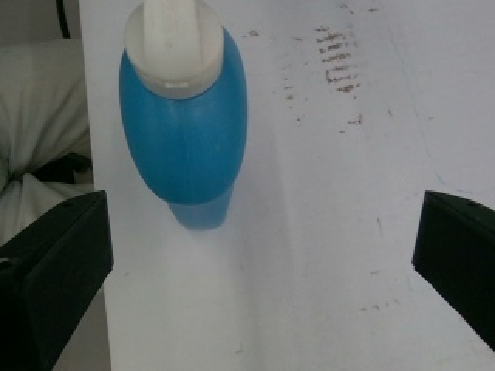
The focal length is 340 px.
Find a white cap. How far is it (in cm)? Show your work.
Position in the image: (174, 28)
Endpoints: (127, 49), (221, 49)
Size in the image = 221 - 127 = 94 px
Actual size ≈ 3.0 cm
Distance = focal length · actual size / size in the image = 340 · 3.0 / 94 = 10.9 cm
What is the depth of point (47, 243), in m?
0.07
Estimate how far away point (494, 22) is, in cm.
34.1
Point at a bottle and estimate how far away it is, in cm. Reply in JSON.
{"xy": [183, 78], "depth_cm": 10.9}
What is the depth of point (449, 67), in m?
0.33
